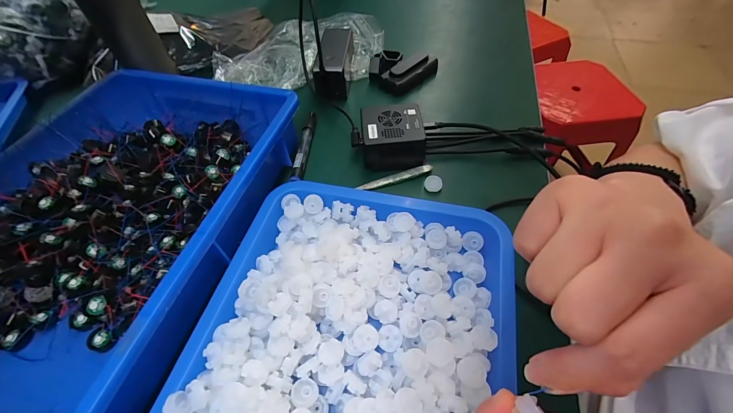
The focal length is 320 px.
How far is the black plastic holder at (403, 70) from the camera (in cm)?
52.9
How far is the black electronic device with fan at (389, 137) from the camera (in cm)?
40.5
